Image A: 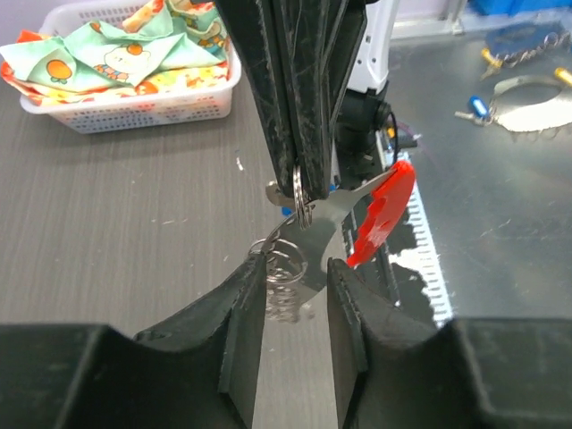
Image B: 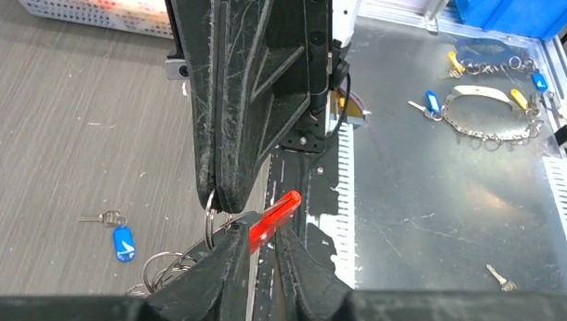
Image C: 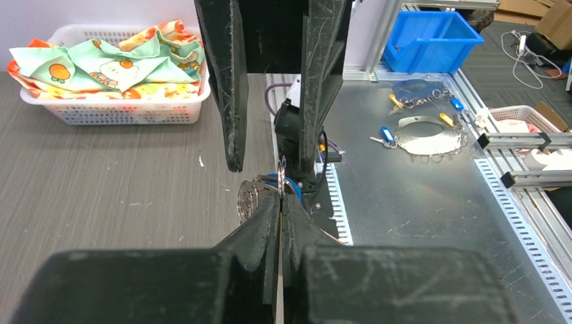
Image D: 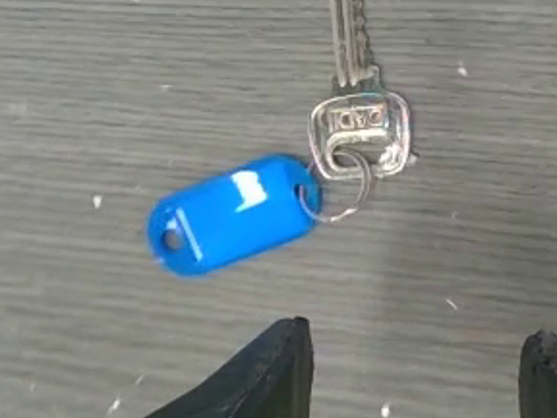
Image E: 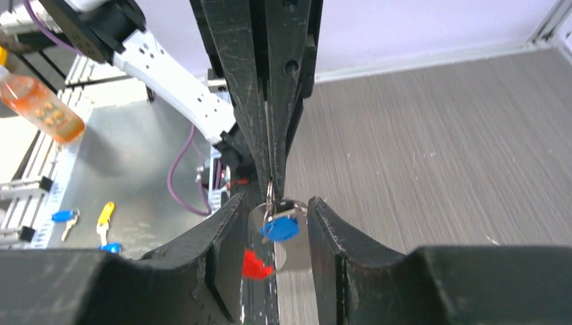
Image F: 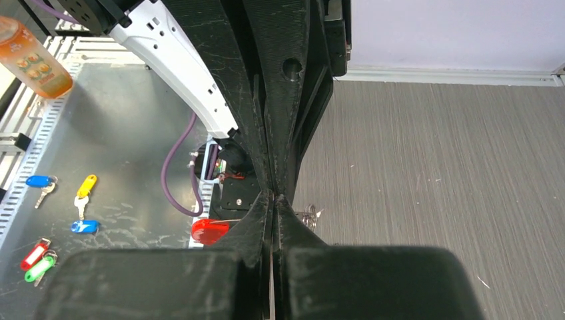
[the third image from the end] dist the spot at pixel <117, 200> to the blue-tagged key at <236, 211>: 4 cm
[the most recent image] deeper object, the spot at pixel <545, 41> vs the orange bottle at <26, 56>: The spot at pixel <545, 41>
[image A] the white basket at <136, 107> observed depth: 64 cm
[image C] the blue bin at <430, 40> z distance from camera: 81 cm
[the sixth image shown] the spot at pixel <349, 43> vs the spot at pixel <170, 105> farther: The spot at pixel <170, 105>
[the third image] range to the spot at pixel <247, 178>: 64 cm
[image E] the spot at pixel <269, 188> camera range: 18 cm
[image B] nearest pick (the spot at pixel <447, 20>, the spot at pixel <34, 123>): The spot at pixel <34, 123>
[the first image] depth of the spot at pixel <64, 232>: 62 cm
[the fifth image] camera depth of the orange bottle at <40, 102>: 61 cm
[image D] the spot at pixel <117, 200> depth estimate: 23 cm
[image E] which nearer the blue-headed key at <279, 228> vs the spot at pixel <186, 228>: The blue-headed key at <279, 228>
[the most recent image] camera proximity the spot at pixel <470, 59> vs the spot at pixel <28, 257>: The spot at pixel <28, 257>
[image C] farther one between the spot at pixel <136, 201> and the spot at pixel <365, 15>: The spot at pixel <365, 15>
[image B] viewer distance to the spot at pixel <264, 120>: 16 cm
